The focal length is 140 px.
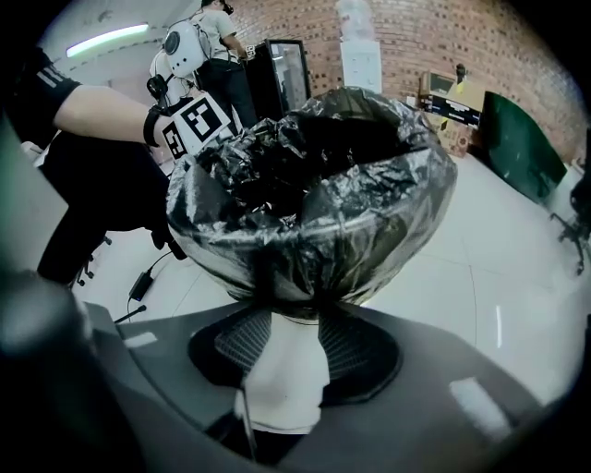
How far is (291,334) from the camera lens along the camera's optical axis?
263mm

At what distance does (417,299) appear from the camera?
250 mm

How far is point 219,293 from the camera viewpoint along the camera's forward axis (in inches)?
13.21

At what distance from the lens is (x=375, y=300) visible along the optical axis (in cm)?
27.8

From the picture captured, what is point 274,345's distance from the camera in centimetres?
25.3

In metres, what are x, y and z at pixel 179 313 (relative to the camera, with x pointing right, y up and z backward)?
(-0.342, -0.241, -0.302)

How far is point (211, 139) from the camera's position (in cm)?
16.7

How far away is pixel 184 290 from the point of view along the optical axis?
0.348 m

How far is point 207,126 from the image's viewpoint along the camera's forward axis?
5.95 inches

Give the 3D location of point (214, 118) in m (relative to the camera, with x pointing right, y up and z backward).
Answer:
(-0.123, 0.171, -0.157)

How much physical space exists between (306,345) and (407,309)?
24.1 centimetres

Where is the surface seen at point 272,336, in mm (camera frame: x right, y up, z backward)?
(-52, -235, -266)

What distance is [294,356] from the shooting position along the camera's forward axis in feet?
0.765
